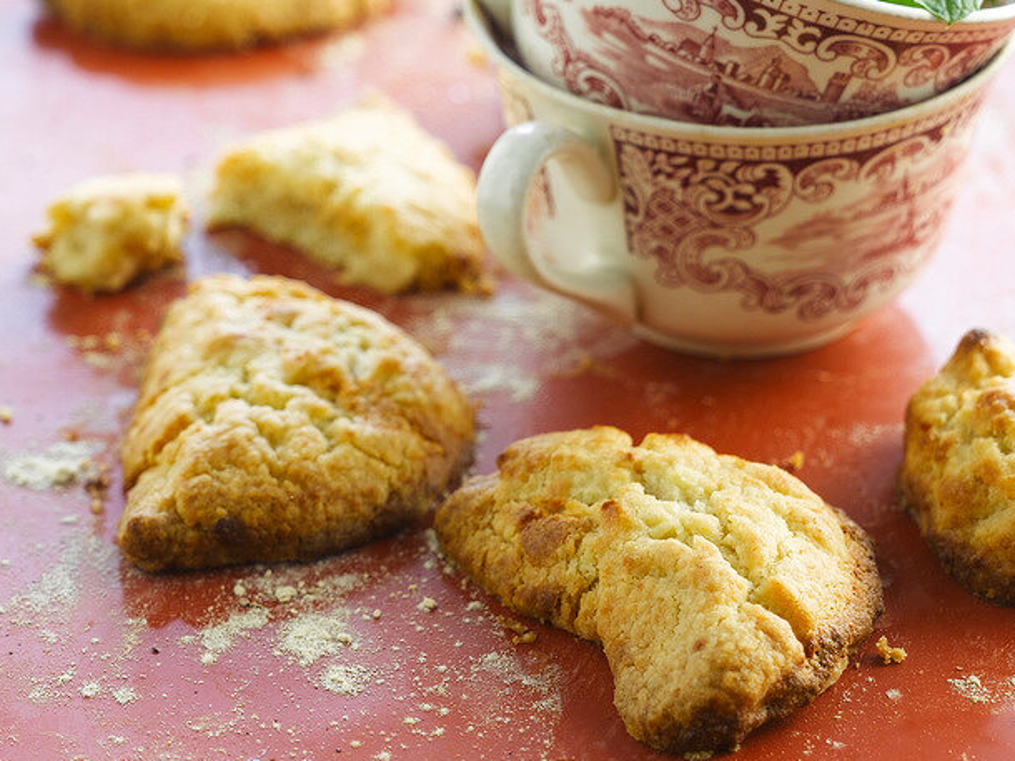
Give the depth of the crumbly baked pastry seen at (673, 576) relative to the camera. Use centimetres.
48.5 centimetres, roughly.
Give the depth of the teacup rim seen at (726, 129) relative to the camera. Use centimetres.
51.4 centimetres, roughly.
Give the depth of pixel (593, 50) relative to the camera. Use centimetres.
52.6 centimetres, roughly.
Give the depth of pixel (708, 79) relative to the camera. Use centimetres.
51.4 centimetres, roughly.
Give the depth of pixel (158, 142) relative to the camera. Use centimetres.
62.3 centimetres, roughly.
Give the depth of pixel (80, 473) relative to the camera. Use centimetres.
53.2 centimetres, roughly.
